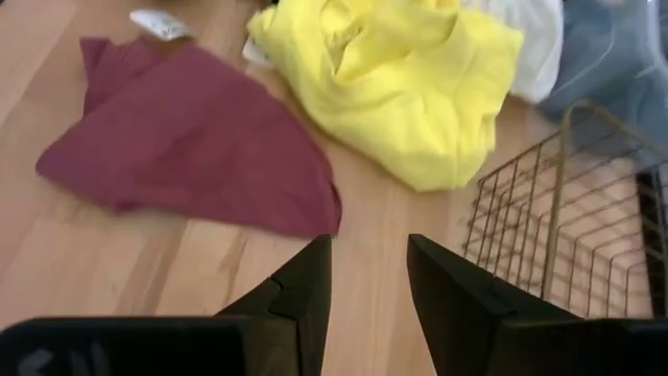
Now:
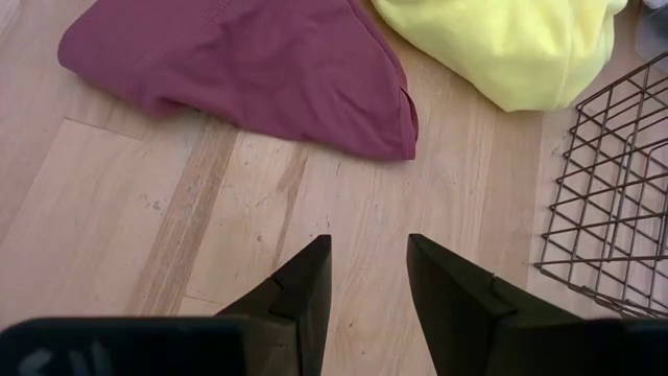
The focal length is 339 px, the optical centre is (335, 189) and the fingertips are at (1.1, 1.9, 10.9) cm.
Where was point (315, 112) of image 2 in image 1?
[253, 201]
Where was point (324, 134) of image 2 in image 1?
[261, 218]
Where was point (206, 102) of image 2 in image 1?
[159, 201]
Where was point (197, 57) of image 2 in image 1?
[154, 165]
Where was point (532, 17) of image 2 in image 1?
[427, 125]
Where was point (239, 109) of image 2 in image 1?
[188, 202]
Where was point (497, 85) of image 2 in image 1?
[408, 172]
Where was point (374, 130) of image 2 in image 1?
[303, 213]
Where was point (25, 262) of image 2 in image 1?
out of view
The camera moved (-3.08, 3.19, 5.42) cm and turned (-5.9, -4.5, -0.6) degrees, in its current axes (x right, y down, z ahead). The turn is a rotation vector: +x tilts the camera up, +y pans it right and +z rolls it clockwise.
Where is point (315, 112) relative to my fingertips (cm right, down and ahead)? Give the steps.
In image 1: (253, 201)
Lens distortion: small
With the camera's turn undone = (253, 201) rotated by (5.9, 4.5, 0.6) degrees = (281, 165)
Parallax in y = 165 - 112 = 53 px
Pixels from centre = 165 - 189 = -24 px
Depth = (focal length · move down - pixels from centre · move ahead) / parallax = (339 · 3.19 - (-24) · 5.42) / 53 = (1081.41 - (-130.08)) / 53 = 1211.49 / 53 = 22.9 cm
Right of the camera = (x - centre x) · depth / focal length = (315 - 335) · 22.9 / 339 = -1.4 cm
Down from the camera = (y - centre y) · depth / focal length = (112 - 189) · 22.9 / 339 = -5.2 cm
From the fingertips = (right, down, depth) - fingertips = (-1.4, -5.2, 22.9) - (1.1, 1.9, 10.9) = (-2.5, -7.1, 12.0) cm
Between the fingers? no
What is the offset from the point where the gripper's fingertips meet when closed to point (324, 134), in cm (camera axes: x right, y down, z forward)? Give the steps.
In image 1: (261, 218)
Lens distortion: small
With the camera's turn undone = (261, 218) rotated by (5.9, 4.5, 0.6) degrees = (289, 182)
Parallax in y = 182 - 134 = 48 px
Pixels from centre = 182 - 189 = -7 px
Depth = (focal length · move down - pixels from centre · move ahead) / parallax = (339 · 3.19 - (-7) · 5.42) / 48 = (1081.41 - (-37.94)) / 48 = 1119.35 / 48 = 23.3 cm
Right of the camera = (x - centre x) · depth / focal length = (324 - 335) · 23.3 / 339 = -0.8 cm
Down from the camera = (y - centre y) · depth / focal length = (134 - 189) · 23.3 / 339 = -3.8 cm
From the fingertips = (right, down, depth) - fingertips = (-0.8, -3.8, 23.3) - (1.1, 1.9, 10.9) = (-1.9, -5.7, 12.4) cm
Between the fingers? no
